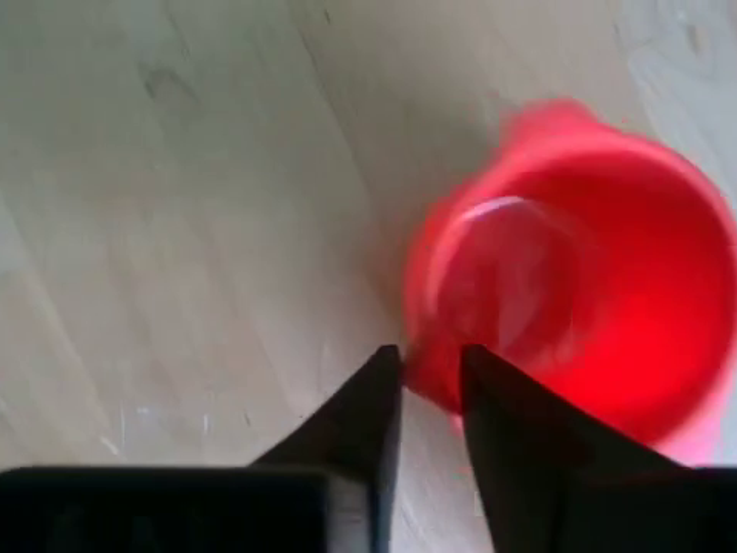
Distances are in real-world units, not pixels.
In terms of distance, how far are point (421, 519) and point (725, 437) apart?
105mm

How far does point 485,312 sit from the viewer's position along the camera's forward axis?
13.0cm

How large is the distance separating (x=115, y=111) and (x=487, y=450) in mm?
131

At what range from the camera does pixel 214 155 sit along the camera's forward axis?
0.143 meters

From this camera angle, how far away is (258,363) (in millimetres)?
144

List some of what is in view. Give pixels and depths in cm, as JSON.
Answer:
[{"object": "red cup", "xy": [594, 269], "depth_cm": 12.9}]

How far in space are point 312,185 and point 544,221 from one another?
6.6cm

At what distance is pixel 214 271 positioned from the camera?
0.143m

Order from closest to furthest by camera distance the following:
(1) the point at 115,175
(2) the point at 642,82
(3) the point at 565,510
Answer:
(3) the point at 565,510, (1) the point at 115,175, (2) the point at 642,82

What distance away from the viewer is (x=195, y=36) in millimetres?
143

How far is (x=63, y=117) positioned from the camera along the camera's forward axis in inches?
5.44

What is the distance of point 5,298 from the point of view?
0.136 metres

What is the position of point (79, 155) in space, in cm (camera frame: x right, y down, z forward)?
(-8.0, -3.3, 13.9)

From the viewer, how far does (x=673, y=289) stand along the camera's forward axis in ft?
0.397

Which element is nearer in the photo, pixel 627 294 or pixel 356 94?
pixel 627 294

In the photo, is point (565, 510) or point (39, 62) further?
point (39, 62)

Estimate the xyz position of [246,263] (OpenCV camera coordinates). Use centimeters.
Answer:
(-3.5, -0.4, 14.4)
